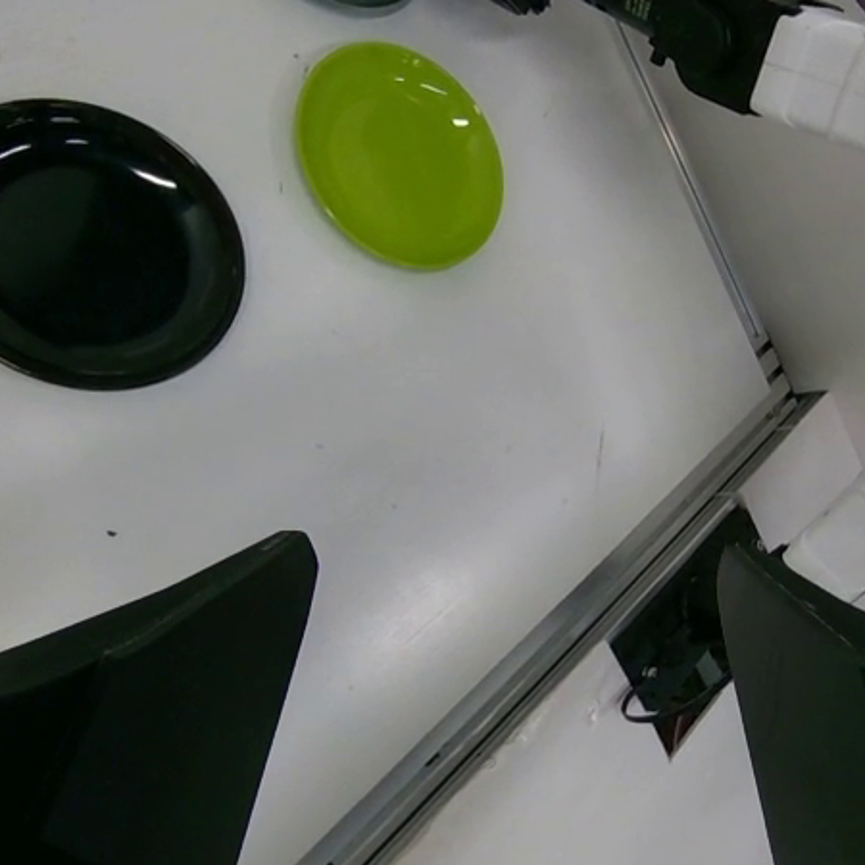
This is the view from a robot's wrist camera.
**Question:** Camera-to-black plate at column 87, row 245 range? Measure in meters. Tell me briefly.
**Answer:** 0.389 m.

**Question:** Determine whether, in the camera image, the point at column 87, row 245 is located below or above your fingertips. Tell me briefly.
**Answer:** The point at column 87, row 245 appears above the fingertips in the camera image.

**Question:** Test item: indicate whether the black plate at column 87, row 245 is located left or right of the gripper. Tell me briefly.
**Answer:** Going by the photo, left.

